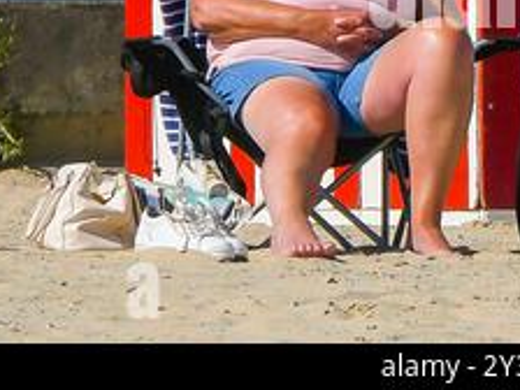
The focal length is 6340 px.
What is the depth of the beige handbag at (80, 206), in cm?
1392.2
